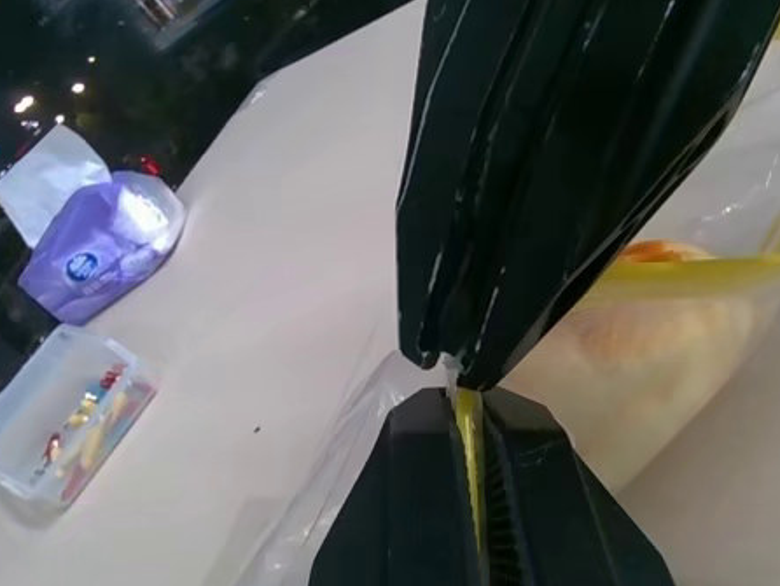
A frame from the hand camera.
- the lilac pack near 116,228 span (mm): 138
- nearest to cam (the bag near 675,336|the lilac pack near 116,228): bag
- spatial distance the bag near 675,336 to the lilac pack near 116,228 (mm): 492
